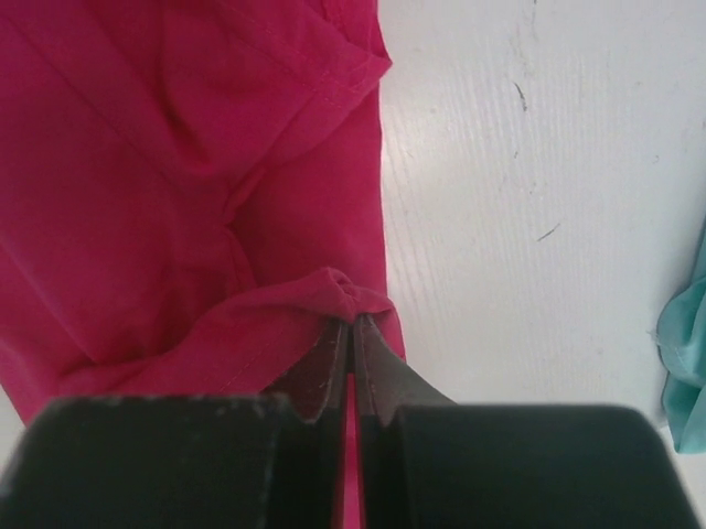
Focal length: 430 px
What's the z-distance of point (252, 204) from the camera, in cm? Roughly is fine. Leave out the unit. 16
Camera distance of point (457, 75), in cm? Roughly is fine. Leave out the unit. 18
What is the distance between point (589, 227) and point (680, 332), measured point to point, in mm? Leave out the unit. 92
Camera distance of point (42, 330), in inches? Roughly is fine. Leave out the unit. 6
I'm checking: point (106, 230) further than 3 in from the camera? yes
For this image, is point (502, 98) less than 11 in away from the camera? yes
